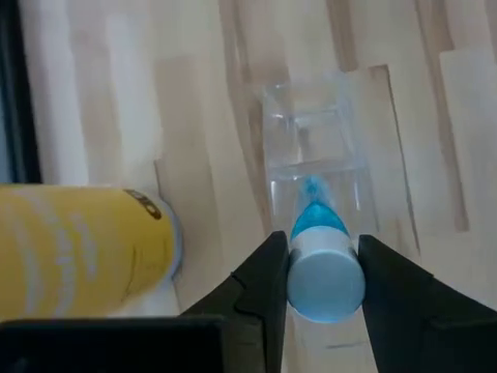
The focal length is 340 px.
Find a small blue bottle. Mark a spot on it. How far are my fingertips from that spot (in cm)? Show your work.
Where the fingertips would meet: pixel (321, 248), depth ≈ 11.0 cm
Small blue bottle: pixel (321, 271), depth ≈ 8.9 cm
Ahead = object depth − fingertip depth = 8.9 − 11.0 = -2.1 cm
Right of the fingertips ≈ -0.2 cm
Down from the fingertips ≈ 0.3 cm
Distance = √(ahead² + right² + down²) = √((-2.1)² + (-0.2)² + 0.3²) = 2.1 cm
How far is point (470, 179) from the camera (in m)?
0.28
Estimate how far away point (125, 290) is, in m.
0.24
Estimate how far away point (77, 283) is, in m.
0.19
